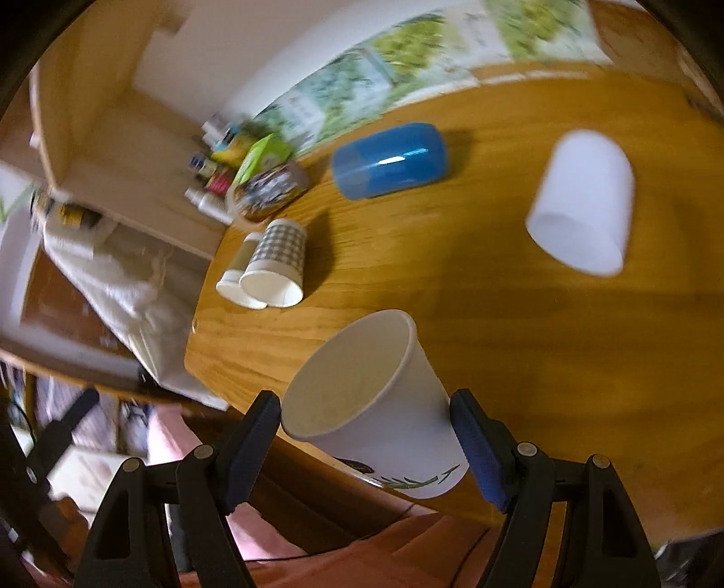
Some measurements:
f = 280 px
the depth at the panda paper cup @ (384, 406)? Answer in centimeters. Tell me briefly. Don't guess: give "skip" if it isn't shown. Roughly 8.6 centimeters.
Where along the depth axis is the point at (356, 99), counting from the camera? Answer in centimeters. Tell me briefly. Maybe 39.3 centimeters.
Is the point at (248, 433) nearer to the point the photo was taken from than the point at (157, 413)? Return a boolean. True
